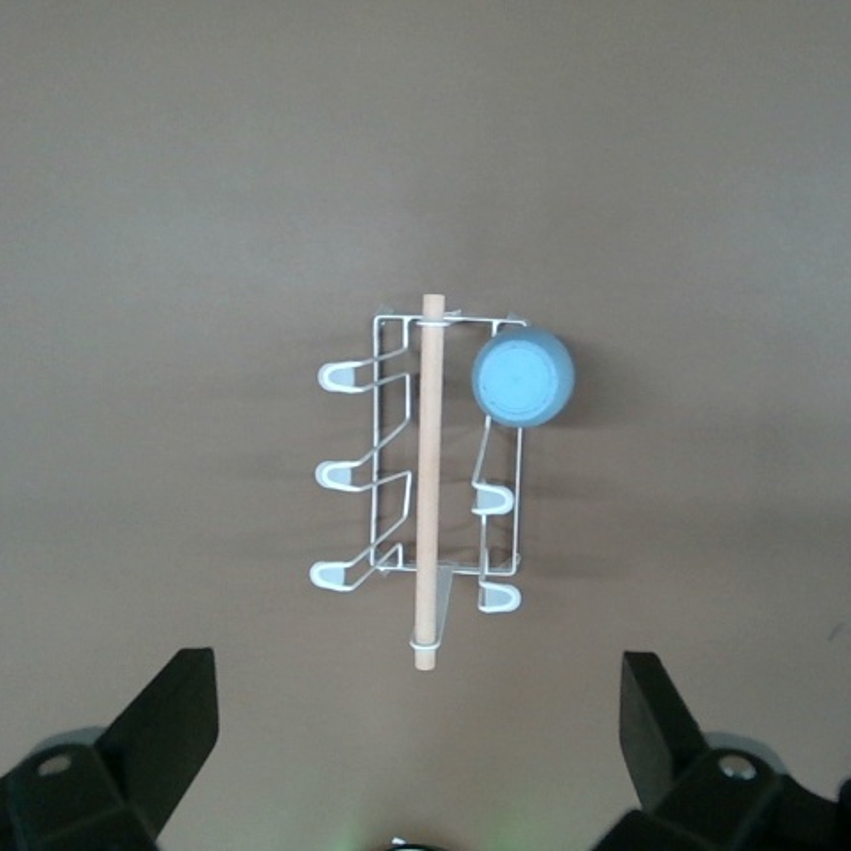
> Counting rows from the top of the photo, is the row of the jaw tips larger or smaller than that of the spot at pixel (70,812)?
Smaller
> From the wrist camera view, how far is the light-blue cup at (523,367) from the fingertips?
Roughly 29.9 cm
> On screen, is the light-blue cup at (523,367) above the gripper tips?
Yes
